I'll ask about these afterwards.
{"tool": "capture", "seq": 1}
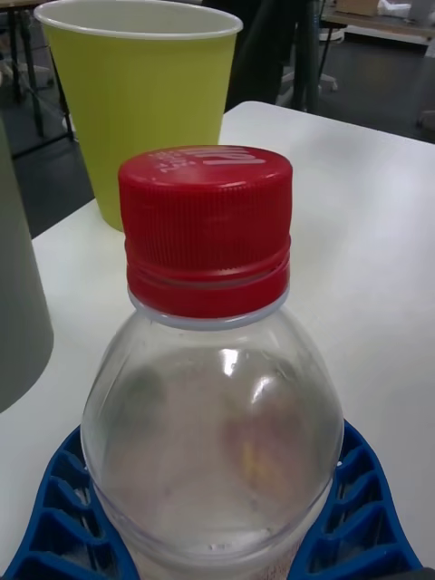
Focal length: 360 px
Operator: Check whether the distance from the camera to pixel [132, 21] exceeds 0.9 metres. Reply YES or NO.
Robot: NO
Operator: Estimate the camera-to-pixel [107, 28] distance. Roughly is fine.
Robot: about 0.43 metres
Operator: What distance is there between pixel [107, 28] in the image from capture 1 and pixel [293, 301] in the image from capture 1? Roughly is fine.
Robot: about 0.40 metres
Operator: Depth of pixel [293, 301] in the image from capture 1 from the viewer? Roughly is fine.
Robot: about 0.41 metres
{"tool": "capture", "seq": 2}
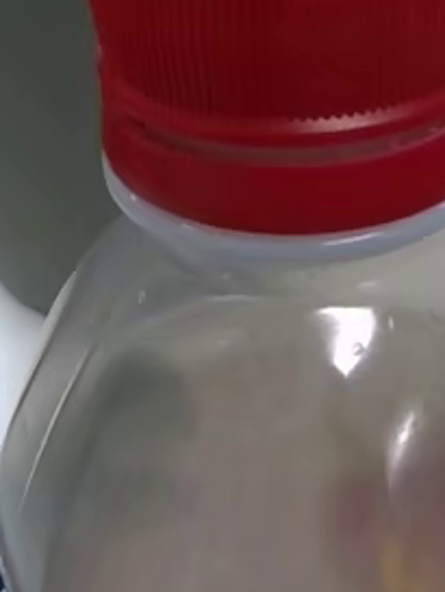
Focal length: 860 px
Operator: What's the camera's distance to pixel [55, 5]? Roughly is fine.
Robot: about 0.21 metres
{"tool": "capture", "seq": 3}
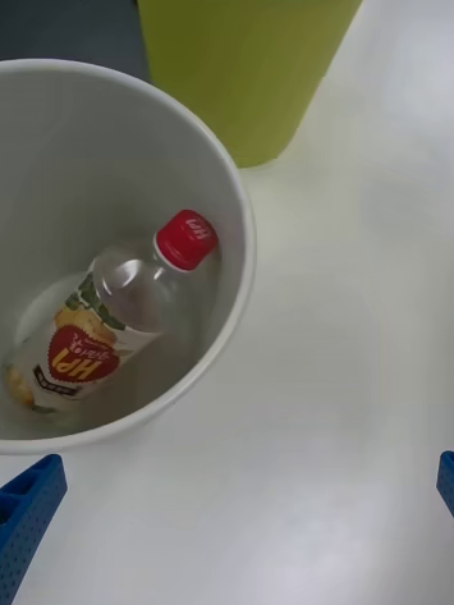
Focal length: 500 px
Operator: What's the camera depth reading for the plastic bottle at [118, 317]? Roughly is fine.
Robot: about 0.32 metres
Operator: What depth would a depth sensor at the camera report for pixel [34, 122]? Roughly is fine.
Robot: about 0.31 metres
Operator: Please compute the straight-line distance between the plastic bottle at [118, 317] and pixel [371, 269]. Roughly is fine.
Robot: about 0.30 metres
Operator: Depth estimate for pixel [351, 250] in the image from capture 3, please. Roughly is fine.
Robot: about 0.53 metres
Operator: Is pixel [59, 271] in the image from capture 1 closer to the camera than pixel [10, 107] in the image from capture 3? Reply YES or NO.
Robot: NO
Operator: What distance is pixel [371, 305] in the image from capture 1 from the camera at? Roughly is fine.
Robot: about 0.41 metres
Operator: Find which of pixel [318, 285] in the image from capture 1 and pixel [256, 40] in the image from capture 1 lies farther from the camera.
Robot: pixel [256, 40] in the image from capture 1
